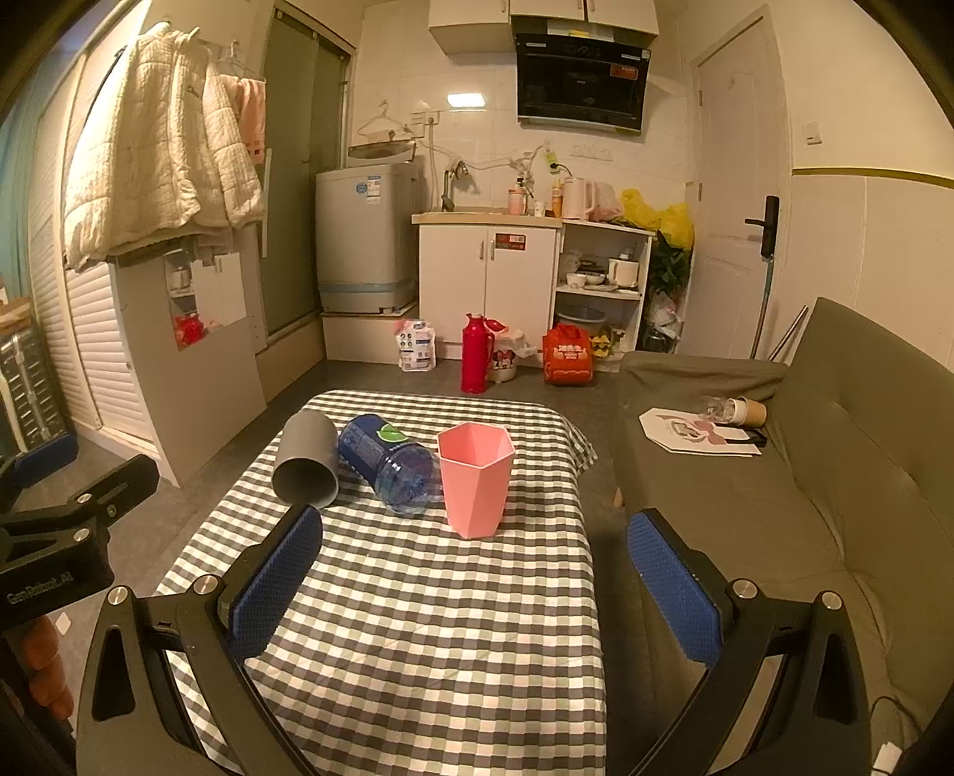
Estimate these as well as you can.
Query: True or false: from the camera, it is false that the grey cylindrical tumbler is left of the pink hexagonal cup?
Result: False
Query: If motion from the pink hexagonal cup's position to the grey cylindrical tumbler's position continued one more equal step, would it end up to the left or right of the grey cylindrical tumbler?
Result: Left
